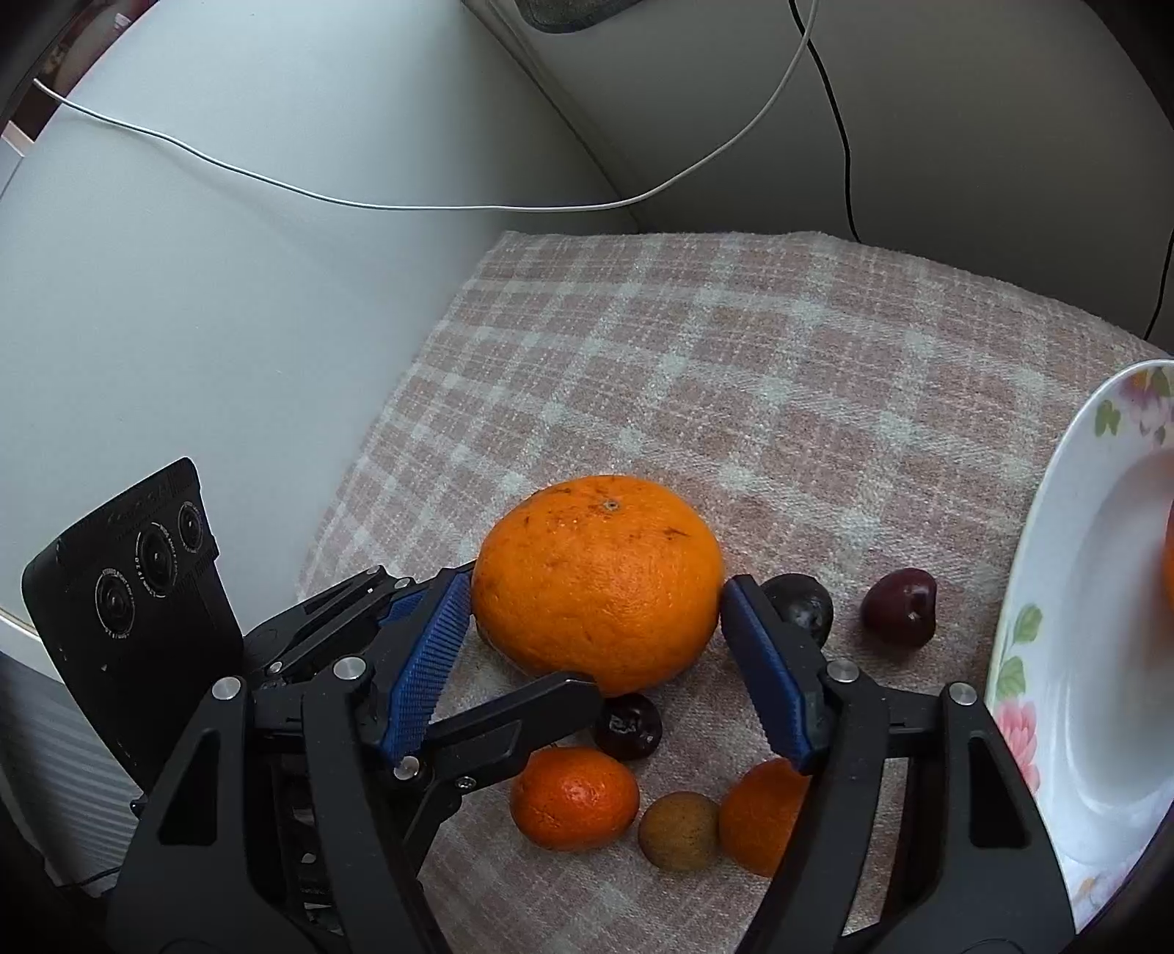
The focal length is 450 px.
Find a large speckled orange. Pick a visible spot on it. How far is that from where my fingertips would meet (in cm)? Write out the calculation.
Where the fingertips would meet: at (594, 588), depth ~ 12.9 cm
Large speckled orange: at (601, 574), depth ~ 10.4 cm
Ahead = object depth - fingertip depth = 10.4 - 12.9 = -2.5 cm
Right of the fingertips ~ 0.1 cm
Down from the fingertips ~ -1.1 cm
Straight-line distance = sqrt(ahead**2 + right**2 + down**2) = sqrt((-2.5)**2 + 0.1**2 + (-1.1)**2) = 2.7 cm
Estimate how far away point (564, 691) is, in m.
0.094
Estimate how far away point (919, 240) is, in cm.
22.3
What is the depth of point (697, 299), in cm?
19.7
